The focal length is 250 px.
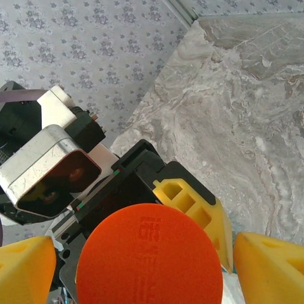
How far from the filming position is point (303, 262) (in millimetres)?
73

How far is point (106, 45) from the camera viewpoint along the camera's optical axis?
0.73 meters

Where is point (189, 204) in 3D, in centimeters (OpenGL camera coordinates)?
(2.3, -3.3, -15.4)

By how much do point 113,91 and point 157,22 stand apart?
251 millimetres

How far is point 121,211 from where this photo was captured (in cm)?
8.8

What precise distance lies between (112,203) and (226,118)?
0.40 metres

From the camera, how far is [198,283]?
79 millimetres

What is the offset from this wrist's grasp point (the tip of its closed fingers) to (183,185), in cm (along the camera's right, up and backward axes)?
(2.3, 1.5, -6.2)

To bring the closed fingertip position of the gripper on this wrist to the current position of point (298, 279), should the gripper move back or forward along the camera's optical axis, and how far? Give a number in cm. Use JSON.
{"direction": "back", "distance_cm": 3.2}

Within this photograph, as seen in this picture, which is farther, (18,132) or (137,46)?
(137,46)

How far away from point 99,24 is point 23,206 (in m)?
0.70

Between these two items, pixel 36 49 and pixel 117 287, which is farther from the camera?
pixel 36 49

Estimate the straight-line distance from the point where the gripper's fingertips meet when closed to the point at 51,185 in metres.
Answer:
0.06

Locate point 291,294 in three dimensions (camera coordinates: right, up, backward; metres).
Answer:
(0.034, -0.035, -0.062)

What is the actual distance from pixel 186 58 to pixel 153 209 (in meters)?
0.69

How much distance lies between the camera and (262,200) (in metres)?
0.40

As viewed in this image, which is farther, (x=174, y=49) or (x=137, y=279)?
(x=174, y=49)

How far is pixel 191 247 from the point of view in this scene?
0.08 metres

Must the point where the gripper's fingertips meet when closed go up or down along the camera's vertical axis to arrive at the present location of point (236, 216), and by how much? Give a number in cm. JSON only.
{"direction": "down", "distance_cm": 7.2}

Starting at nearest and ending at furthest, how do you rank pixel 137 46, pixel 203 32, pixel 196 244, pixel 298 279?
pixel 298 279 → pixel 196 244 → pixel 203 32 → pixel 137 46

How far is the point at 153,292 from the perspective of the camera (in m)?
0.08

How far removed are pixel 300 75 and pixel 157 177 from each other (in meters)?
0.41

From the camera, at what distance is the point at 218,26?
0.67 meters

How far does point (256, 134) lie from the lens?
1.486 feet

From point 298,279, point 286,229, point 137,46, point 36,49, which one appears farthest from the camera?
point 137,46

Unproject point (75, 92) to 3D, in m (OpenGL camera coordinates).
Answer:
(-0.234, 0.179, -0.740)

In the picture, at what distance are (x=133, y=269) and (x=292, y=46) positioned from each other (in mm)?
537
